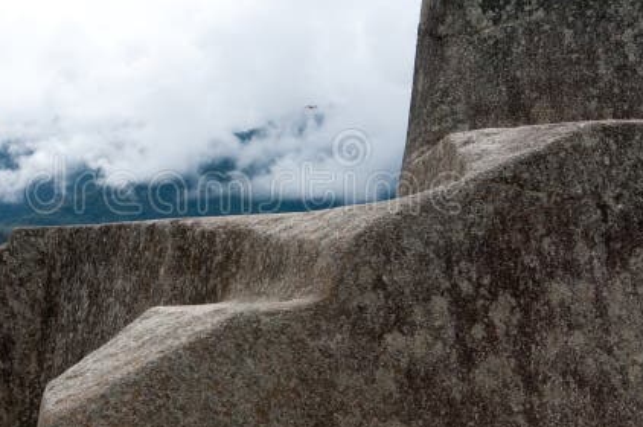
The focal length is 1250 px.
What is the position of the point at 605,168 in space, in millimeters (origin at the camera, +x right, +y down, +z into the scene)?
(905, -144, 4048)

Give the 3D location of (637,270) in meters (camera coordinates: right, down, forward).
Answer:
(1.00, 0.18, 4.02)

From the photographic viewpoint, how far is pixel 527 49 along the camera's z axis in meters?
5.86

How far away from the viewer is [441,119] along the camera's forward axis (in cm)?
584

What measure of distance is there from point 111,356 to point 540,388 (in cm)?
130

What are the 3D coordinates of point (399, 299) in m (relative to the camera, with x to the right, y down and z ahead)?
(0.23, 0.26, 3.77)

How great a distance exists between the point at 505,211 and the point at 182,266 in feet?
5.05

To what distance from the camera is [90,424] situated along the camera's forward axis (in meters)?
3.45

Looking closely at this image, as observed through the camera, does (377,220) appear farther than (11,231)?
No

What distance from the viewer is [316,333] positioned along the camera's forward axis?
145 inches

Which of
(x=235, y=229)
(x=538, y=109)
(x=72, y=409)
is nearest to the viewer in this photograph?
(x=72, y=409)

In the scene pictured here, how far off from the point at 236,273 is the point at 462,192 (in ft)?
3.18

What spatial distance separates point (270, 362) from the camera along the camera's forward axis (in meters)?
3.62

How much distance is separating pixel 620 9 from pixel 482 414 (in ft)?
9.18

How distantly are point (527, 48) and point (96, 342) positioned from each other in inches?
94.2

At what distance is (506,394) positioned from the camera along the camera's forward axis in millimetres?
3828

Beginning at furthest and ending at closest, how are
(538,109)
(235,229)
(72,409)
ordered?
(538,109), (235,229), (72,409)

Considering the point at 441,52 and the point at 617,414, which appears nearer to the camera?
the point at 617,414

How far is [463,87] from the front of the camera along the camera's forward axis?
5.83 metres

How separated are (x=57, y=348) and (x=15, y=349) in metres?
0.21

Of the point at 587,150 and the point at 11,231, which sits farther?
the point at 11,231

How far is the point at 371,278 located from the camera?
3.75 metres

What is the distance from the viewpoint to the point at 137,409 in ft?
11.5
